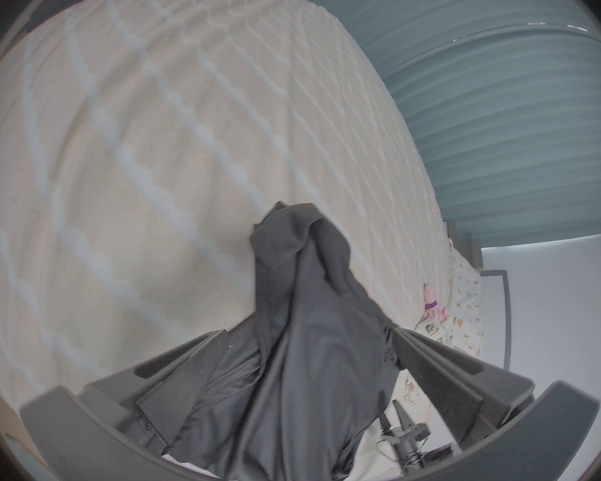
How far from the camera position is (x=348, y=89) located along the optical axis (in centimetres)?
38.7

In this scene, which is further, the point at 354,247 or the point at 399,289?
the point at 399,289

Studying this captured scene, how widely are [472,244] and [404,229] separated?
4.701ft

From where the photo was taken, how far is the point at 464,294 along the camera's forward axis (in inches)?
33.94

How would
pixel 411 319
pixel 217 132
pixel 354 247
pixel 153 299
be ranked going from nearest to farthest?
pixel 153 299, pixel 217 132, pixel 354 247, pixel 411 319

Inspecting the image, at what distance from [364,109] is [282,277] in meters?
0.512

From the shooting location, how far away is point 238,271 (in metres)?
0.171

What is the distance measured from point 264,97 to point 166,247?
229mm

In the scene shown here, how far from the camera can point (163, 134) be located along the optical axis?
132 millimetres

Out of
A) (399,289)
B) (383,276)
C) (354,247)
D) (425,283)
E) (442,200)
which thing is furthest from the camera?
(442,200)

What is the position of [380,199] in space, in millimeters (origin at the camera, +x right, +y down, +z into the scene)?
(183, -95, 386)

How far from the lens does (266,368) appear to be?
172 mm

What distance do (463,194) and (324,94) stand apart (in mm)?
1479

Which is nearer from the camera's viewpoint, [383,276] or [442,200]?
[383,276]

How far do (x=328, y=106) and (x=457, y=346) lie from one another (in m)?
1.299

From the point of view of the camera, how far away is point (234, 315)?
162mm

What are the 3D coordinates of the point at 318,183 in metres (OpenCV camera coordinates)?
(0.025, -0.084, 0.257)

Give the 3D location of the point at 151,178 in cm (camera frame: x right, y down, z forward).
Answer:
(-13.0, -5.4, 12.6)

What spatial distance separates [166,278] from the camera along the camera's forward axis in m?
0.129

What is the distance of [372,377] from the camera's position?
289 mm

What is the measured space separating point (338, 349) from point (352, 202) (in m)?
0.243

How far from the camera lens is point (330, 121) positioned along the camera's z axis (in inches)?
11.87

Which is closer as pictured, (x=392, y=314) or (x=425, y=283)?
(x=392, y=314)
